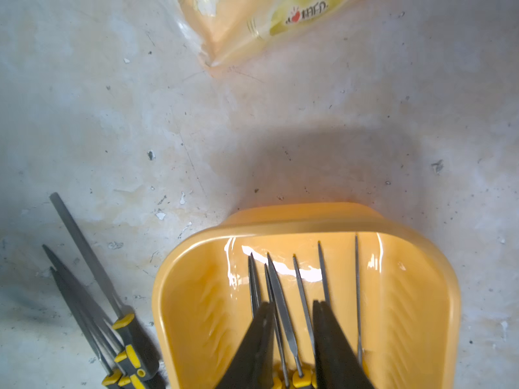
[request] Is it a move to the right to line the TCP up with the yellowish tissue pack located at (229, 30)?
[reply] no
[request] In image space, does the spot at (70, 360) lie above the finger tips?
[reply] no
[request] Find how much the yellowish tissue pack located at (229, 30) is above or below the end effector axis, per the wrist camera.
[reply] up 4 in
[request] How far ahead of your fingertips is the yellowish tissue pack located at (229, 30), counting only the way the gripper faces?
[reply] 3 in
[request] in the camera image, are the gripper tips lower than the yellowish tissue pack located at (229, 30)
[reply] yes
